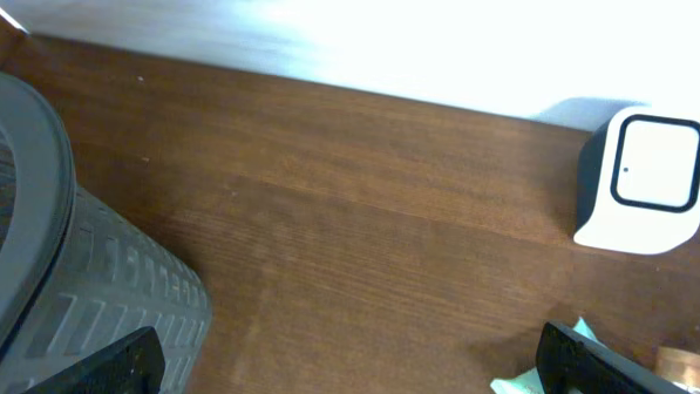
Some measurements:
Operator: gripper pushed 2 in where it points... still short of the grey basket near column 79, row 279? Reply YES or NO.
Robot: YES
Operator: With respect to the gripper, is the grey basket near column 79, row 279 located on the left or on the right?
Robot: left
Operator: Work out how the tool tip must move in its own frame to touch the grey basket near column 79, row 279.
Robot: 5.1 in to the left; 1.4 in down; 3.0 in forward
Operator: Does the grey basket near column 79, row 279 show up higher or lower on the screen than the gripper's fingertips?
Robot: higher
